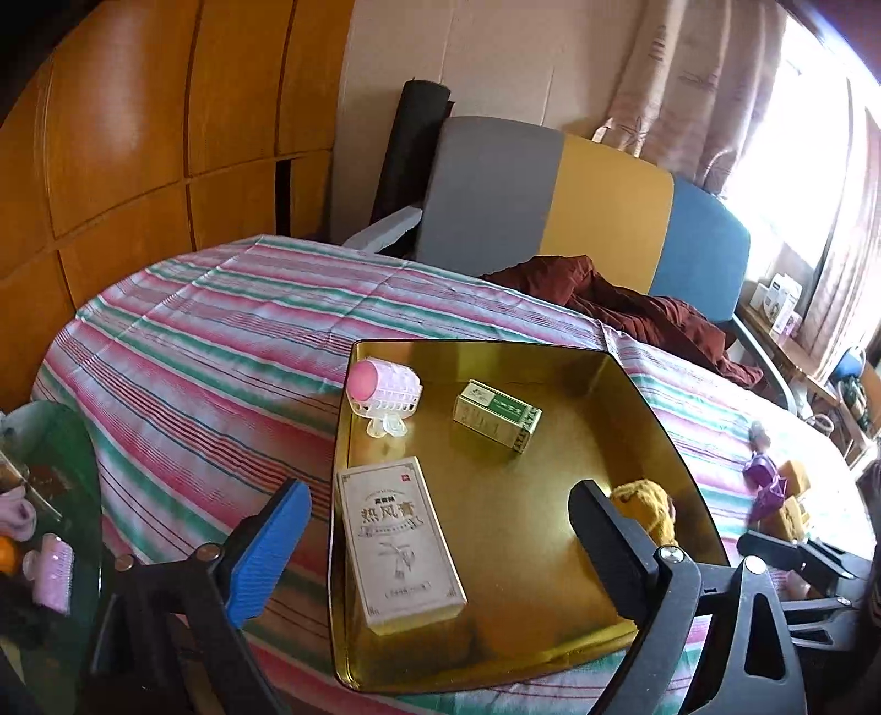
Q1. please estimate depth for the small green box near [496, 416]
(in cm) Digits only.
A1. 28.5

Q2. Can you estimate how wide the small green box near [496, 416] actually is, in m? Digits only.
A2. 0.043

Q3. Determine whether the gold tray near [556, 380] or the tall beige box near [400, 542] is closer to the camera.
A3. tall beige box

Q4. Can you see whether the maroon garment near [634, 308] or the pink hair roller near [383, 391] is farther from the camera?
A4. maroon garment

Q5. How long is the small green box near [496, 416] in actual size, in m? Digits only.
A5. 0.072

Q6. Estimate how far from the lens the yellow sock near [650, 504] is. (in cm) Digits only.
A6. 19.0

